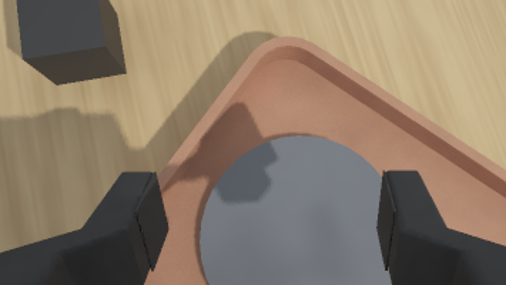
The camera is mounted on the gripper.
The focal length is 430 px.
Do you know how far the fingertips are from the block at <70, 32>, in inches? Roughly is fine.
4
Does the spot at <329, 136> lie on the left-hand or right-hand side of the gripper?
right
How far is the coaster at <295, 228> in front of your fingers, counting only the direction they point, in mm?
35
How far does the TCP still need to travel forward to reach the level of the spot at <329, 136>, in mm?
69
